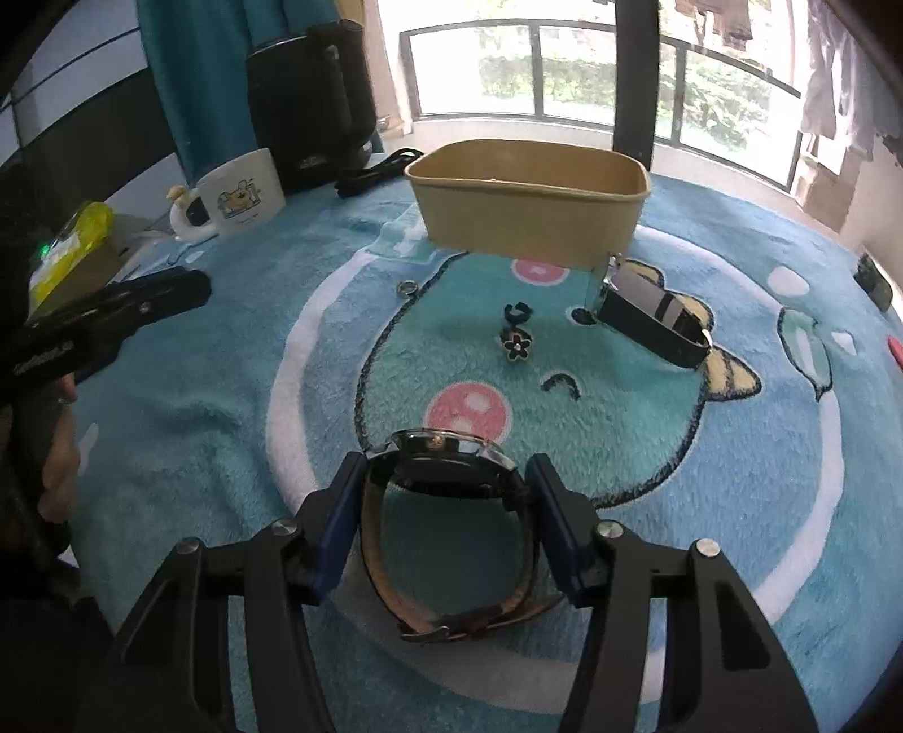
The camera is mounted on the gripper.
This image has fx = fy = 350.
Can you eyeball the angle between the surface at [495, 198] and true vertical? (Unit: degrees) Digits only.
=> 8
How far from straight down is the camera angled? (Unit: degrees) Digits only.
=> 41
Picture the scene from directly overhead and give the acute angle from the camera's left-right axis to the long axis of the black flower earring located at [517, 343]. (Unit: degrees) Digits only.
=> 81
